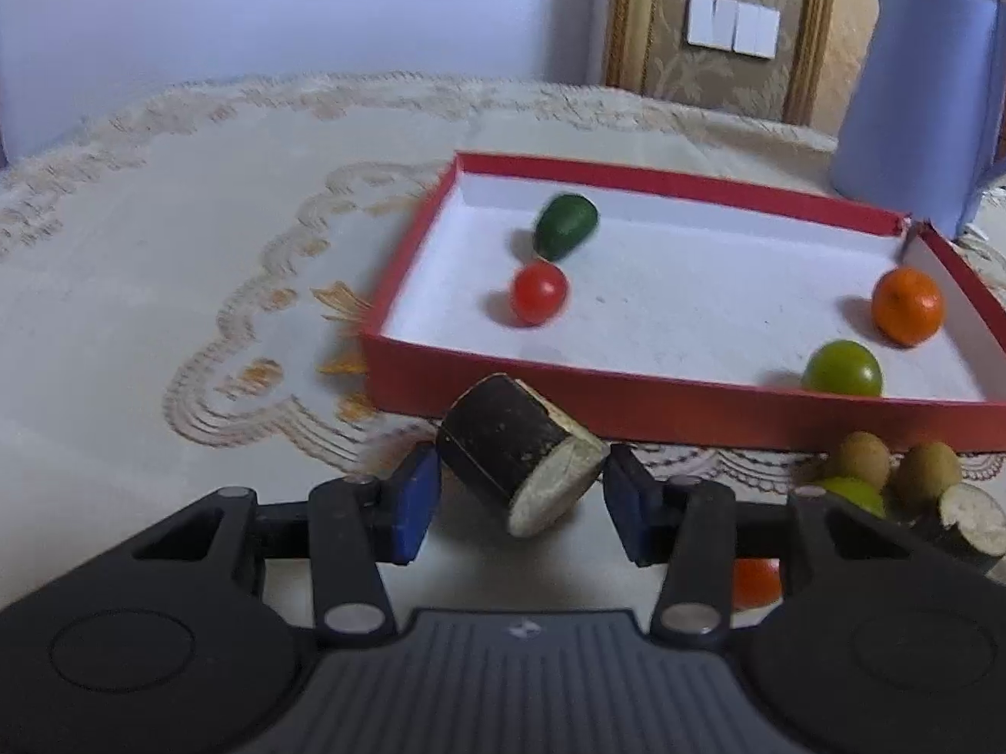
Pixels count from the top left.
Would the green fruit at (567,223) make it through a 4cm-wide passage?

yep

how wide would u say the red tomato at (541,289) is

Just about 2.7cm.

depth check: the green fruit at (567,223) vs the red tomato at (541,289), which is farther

I'd go with the green fruit.

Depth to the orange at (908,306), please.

That's 25.3cm.

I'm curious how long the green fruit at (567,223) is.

3.9cm, roughly.

